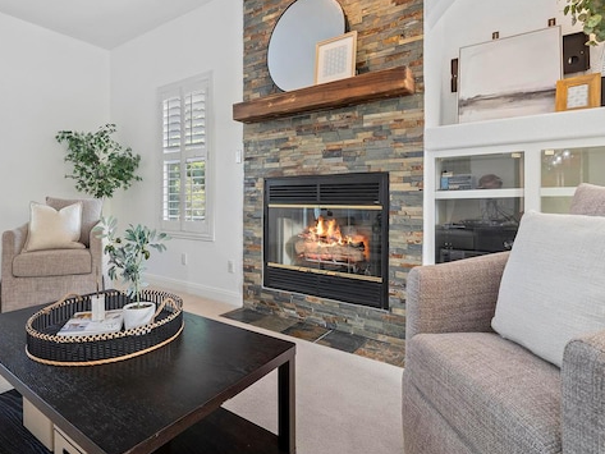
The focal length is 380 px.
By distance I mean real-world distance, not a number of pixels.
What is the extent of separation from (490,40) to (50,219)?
353 cm

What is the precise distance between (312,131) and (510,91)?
1286 mm

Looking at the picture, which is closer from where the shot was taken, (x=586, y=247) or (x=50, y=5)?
(x=586, y=247)

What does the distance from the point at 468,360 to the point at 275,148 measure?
7.57 ft

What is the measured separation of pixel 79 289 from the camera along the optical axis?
9.66ft

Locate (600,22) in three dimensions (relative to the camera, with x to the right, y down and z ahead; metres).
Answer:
(1.50, -1.04, 1.96)

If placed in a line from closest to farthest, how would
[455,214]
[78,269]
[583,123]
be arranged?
[583,123], [455,214], [78,269]

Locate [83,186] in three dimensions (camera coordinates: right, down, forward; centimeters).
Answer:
(-249, -47, 415)

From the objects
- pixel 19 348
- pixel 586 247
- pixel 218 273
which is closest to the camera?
pixel 586 247

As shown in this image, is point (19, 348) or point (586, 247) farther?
point (19, 348)

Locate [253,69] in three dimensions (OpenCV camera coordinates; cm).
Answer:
(-42, -135, 314)

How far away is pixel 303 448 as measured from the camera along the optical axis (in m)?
1.46

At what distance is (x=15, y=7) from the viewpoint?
3.40 metres

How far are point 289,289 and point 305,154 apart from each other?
1.07 metres

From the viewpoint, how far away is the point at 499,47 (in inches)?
93.0

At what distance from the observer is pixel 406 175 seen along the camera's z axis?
2.49 meters

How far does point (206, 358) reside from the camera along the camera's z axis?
4.03 feet

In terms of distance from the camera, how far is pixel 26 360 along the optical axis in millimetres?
1177

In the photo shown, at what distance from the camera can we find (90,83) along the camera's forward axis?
169 inches

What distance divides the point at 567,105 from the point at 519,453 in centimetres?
193

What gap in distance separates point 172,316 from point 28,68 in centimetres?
394

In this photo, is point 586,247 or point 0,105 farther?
point 0,105

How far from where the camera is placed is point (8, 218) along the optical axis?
3707mm
